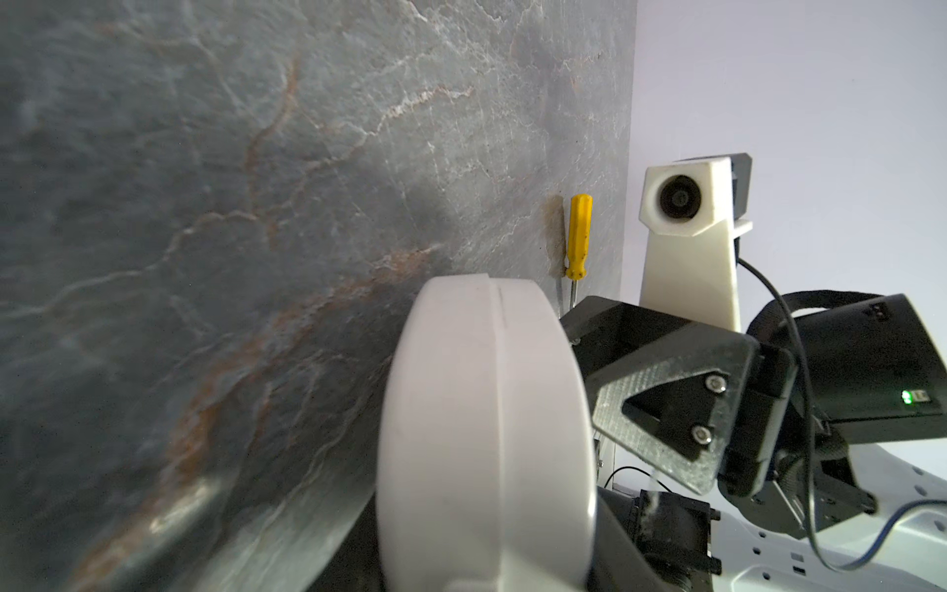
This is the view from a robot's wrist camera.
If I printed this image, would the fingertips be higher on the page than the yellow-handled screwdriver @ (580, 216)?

No.

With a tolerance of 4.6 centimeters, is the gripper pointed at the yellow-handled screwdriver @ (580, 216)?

no

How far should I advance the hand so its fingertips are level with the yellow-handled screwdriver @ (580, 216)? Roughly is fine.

Around 0.20 meters to go.

